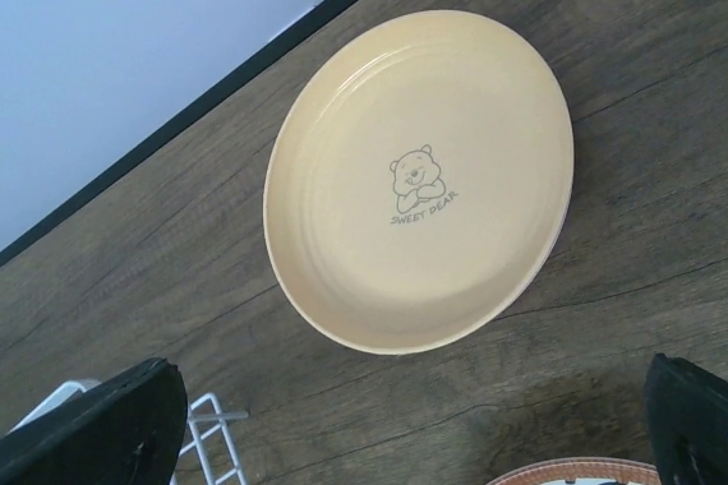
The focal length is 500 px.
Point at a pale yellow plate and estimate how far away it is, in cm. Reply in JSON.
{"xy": [422, 170], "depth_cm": 30.2}
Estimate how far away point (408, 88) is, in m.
0.317
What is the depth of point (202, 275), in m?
0.388
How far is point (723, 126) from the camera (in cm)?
24.4
